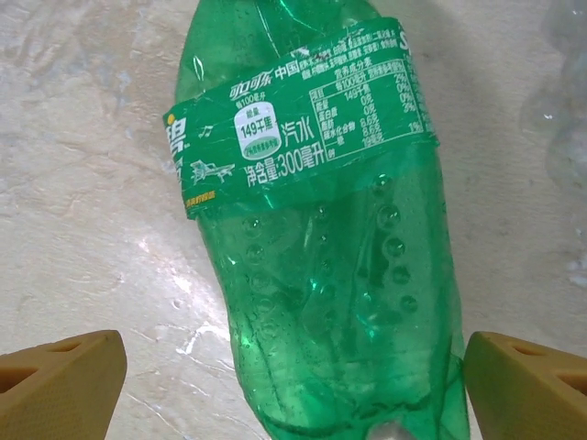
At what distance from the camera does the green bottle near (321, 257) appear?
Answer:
Looks like 8.8 centimeters.
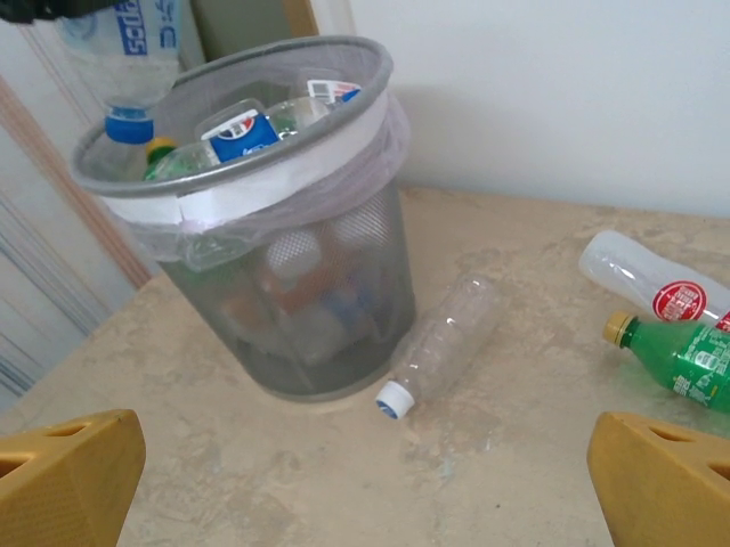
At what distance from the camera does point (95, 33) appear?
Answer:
Looks like 27.4 centimeters.
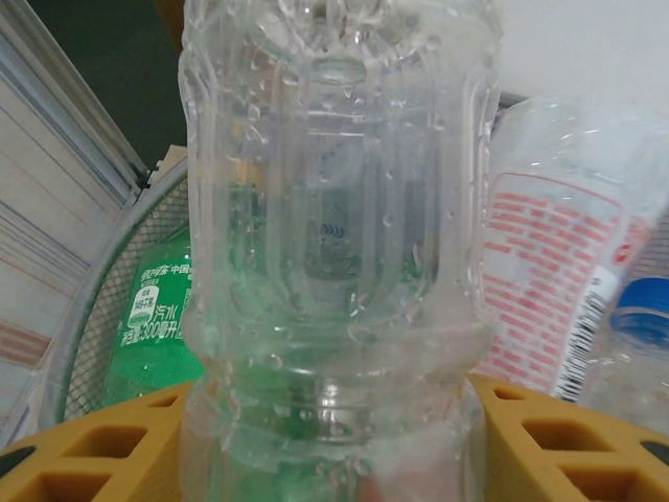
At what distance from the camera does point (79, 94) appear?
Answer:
Looks like 44.2 centimeters.
